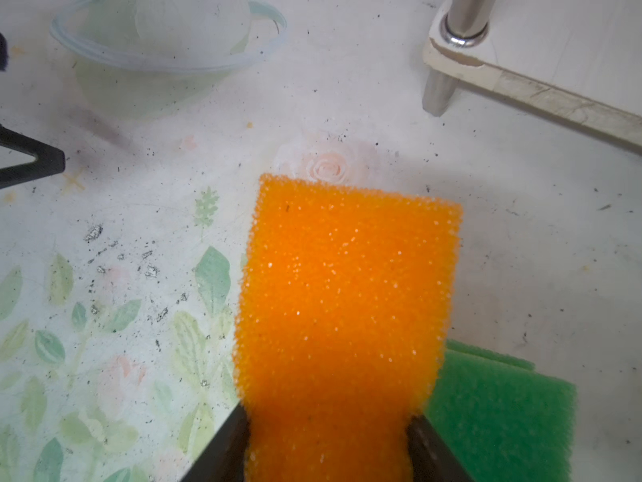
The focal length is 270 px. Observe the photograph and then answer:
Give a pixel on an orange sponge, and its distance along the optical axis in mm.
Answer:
[348,293], 84 mm

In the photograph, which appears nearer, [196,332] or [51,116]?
[196,332]

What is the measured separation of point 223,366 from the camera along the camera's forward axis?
0.21m

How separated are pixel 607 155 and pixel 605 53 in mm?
89

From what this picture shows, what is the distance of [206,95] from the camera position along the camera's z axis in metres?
0.27

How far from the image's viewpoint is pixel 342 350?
0.259 ft

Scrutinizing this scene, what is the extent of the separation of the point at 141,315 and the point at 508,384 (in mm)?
260

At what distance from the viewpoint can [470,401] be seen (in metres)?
0.13

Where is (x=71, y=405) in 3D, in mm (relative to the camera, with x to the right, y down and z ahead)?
(-198, 121, 212)

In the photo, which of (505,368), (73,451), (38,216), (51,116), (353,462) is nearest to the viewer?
(353,462)

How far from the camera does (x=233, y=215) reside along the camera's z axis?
0.781 ft

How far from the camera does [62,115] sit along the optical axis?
28.3 cm

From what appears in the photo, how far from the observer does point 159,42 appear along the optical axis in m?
0.29

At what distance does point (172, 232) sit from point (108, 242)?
0.06 metres

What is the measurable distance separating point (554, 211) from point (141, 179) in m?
0.36

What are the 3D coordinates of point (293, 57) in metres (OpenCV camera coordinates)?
(-0.027, -0.168, 0.273)

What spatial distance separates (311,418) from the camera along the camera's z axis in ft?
0.25
